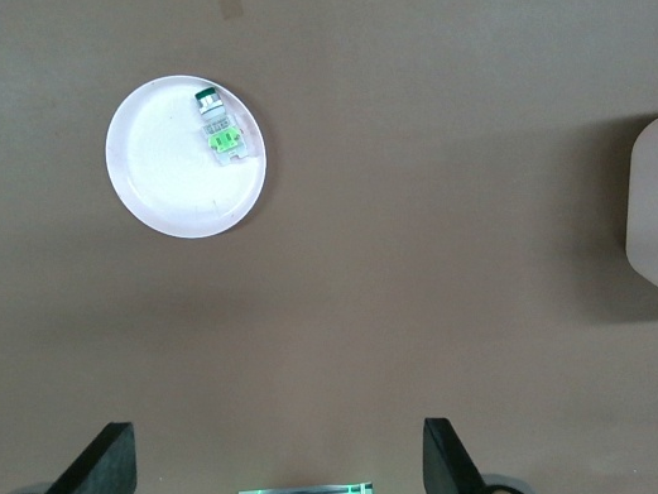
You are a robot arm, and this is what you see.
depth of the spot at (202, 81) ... 0.53 m
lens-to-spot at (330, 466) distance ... 0.69 m
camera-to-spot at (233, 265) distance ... 0.61 m
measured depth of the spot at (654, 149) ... 0.51 m
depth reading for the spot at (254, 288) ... 0.62 m
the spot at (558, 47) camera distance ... 0.54 m
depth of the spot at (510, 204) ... 0.59 m
